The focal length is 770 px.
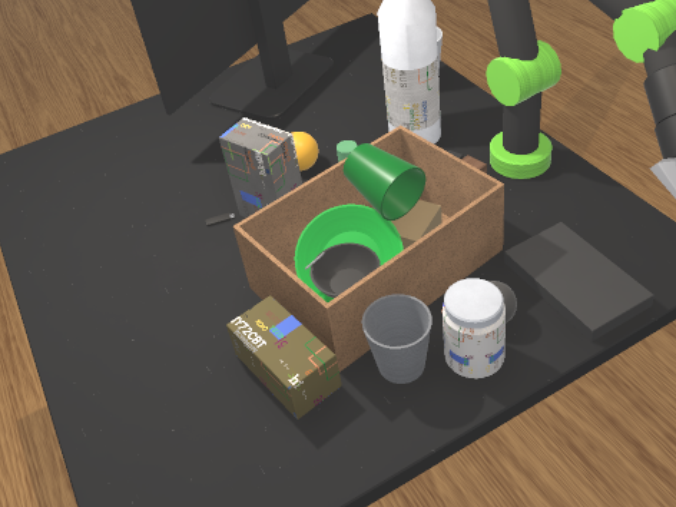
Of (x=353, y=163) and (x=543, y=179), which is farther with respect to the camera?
(x=543, y=179)

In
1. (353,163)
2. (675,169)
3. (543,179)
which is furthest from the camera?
(543,179)

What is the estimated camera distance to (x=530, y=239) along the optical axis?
1.06 meters

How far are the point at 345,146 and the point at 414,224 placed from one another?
241 millimetres

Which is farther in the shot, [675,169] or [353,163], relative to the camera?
[353,163]

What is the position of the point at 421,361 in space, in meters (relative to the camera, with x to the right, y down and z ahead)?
(0.100, 0.128, 0.928)

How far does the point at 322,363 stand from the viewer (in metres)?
0.91

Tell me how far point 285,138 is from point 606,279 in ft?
1.54

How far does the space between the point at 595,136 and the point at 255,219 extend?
193.6 cm

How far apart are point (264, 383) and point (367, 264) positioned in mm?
202

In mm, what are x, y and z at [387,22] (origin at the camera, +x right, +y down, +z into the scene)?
(74, -344, 1118)

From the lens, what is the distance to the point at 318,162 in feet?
4.19

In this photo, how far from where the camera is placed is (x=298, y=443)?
35.74 inches

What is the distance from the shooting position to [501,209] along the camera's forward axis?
1.03 metres

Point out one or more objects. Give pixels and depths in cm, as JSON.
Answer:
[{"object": "box", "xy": [259, 163], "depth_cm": 107.7}, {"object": "jar", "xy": [474, 328], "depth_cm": 87.3}, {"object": "bottle", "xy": [410, 55], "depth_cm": 114.3}, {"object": "cup", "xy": [398, 330], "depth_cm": 96.8}]

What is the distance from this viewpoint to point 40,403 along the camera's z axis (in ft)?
6.95

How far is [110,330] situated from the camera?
1.07 metres

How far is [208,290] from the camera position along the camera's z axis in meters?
1.10
